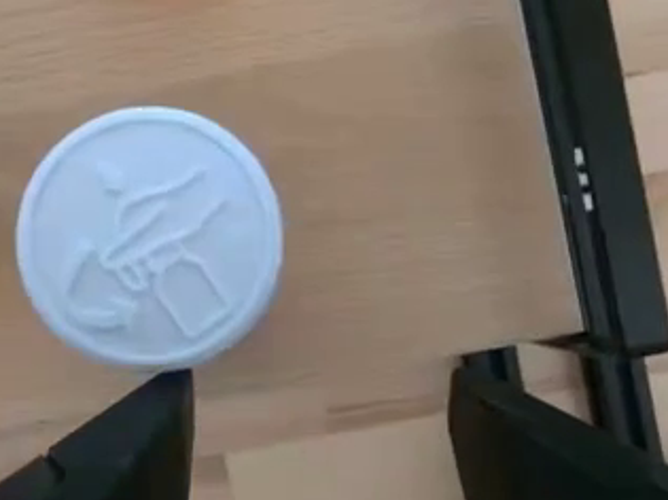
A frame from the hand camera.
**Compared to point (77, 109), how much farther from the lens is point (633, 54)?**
0.172 m

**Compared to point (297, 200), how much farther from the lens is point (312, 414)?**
0.143 m

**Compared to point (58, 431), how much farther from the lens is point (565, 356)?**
0.156 m

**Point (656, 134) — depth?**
0.343 m

